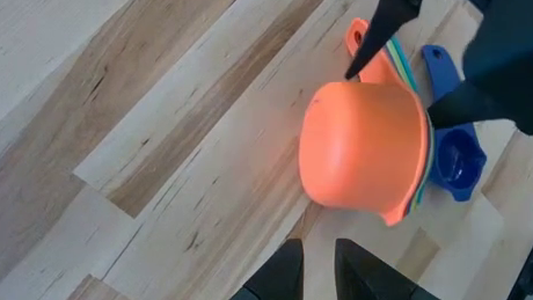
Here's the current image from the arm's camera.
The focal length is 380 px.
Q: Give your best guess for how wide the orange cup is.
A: 8.0 centimeters
